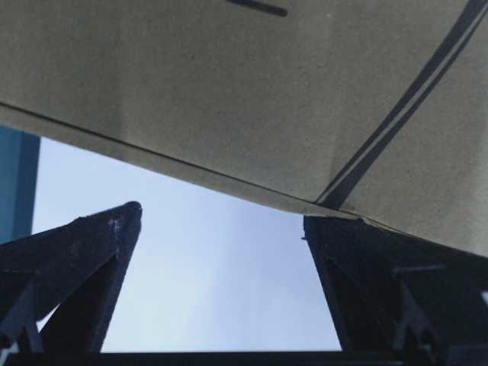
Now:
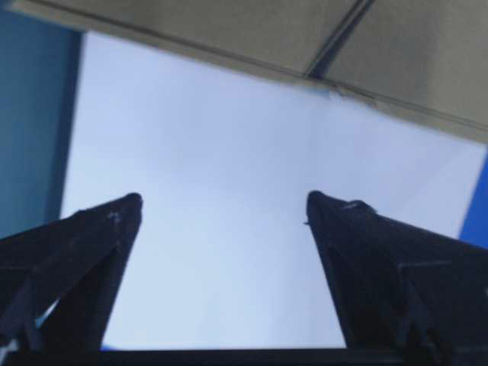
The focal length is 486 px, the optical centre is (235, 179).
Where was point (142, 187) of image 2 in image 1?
hidden
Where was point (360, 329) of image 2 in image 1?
on the gripper
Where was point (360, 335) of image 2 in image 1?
on the gripper
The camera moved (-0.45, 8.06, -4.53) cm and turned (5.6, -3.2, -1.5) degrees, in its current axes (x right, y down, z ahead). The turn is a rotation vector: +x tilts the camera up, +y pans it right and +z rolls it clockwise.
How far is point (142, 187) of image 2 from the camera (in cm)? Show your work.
Match in image 1: hidden, so can't triangulate
Estimated depth ≈ 29.9 cm
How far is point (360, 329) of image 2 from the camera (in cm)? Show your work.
Match in image 1: it moves with the camera, so can't triangulate
Estimated depth ≈ 12.6 cm
